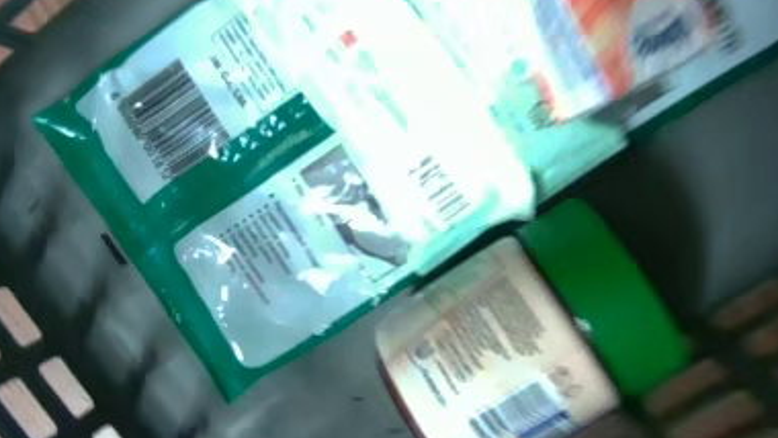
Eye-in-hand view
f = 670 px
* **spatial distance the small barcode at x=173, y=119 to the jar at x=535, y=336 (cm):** 16.3
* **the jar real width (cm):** 8.5
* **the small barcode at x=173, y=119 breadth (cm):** 3.1
